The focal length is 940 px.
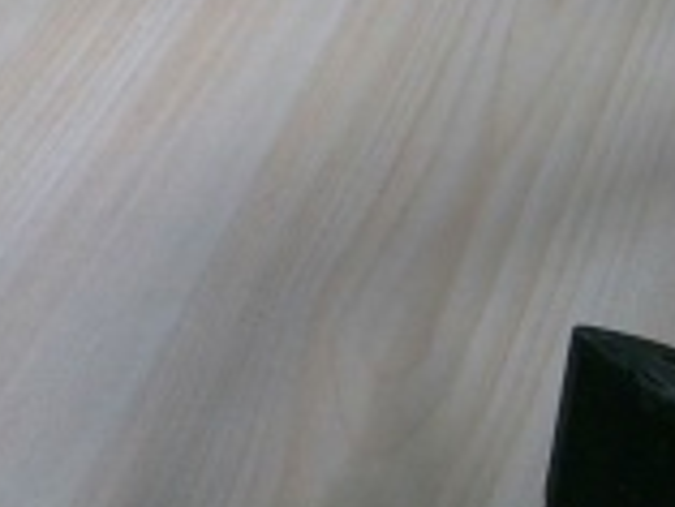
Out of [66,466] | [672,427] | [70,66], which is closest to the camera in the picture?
[672,427]

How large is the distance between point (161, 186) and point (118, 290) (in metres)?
0.024

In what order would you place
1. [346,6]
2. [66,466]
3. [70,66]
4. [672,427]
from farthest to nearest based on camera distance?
[346,6] > [70,66] > [66,466] > [672,427]

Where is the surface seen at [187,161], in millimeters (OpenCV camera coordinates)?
(-28, -17, 173)

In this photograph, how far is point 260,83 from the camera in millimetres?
187

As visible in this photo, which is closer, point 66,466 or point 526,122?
point 66,466

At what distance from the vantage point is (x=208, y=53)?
190 millimetres

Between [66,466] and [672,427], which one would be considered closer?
[672,427]

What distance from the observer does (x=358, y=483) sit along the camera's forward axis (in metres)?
0.142

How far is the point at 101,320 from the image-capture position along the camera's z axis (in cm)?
15.1

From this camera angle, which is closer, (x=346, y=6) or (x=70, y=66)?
(x=70, y=66)

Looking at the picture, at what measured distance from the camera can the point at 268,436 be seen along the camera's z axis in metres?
0.144

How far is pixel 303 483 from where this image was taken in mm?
140

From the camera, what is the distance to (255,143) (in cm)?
17.8

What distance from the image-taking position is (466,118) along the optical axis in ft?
0.622

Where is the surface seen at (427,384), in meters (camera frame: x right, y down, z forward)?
(0.014, 0.021, 0.154)

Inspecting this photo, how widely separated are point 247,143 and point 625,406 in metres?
0.102

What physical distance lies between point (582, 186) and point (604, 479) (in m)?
0.095

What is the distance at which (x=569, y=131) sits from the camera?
19.1 centimetres

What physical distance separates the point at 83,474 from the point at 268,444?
1.13 inches

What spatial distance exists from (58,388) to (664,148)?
0.401 feet

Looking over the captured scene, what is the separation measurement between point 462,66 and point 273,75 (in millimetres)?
38

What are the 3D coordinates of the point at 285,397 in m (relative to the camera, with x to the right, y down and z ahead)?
(-0.009, 0.023, 0.148)
